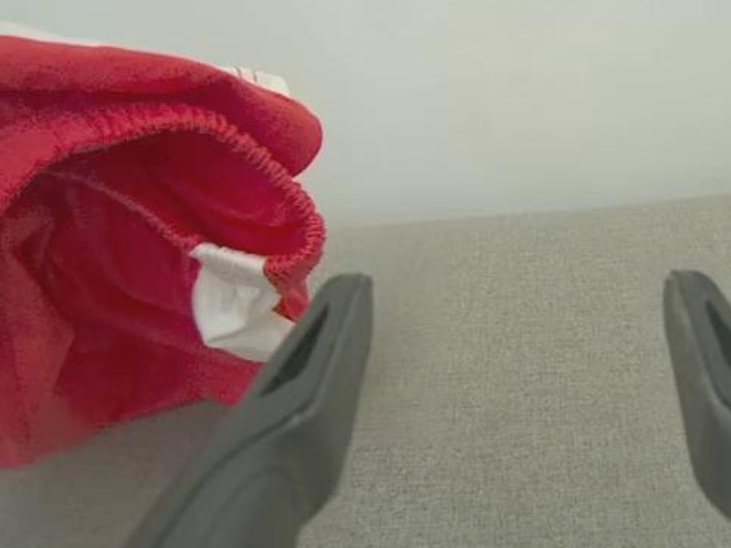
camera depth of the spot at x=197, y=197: 9.2 in.
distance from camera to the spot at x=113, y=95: 8.1 in.
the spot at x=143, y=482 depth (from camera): 12.9 in.
